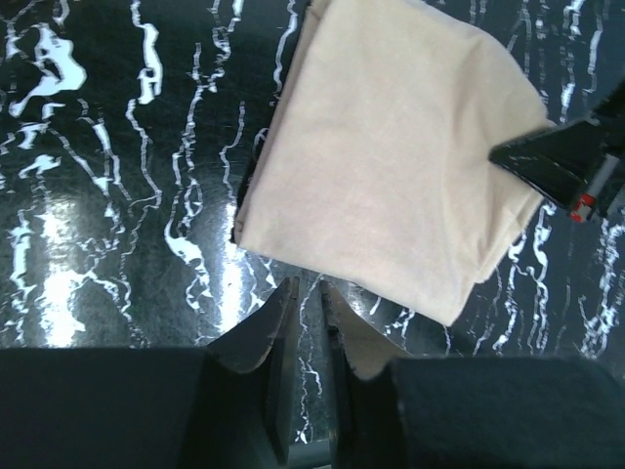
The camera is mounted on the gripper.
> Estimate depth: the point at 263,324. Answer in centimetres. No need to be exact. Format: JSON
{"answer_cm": 10}
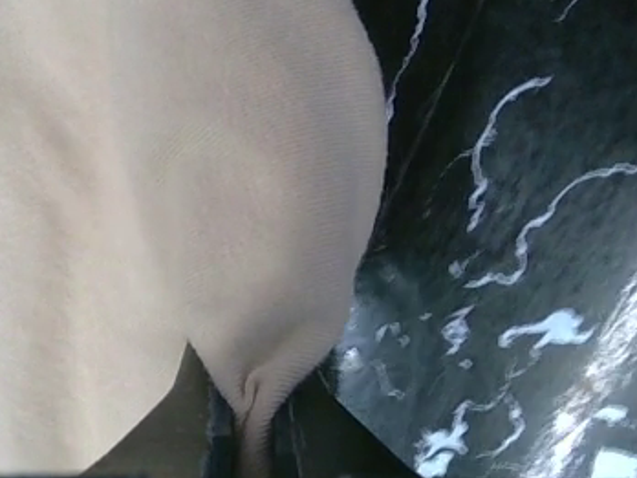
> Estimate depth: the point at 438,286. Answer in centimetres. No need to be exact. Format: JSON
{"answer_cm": 19}
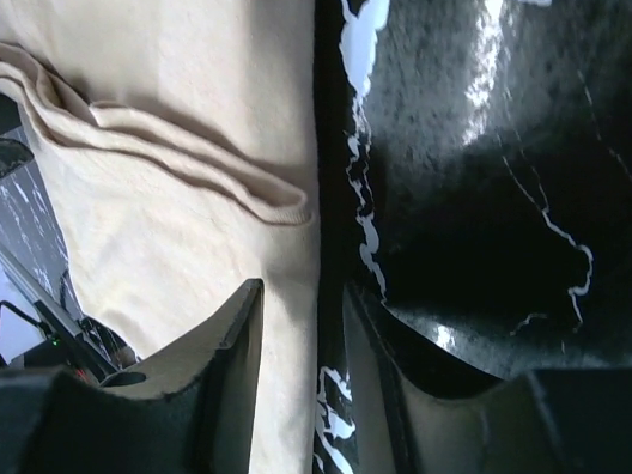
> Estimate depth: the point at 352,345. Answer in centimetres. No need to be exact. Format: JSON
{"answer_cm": 12}
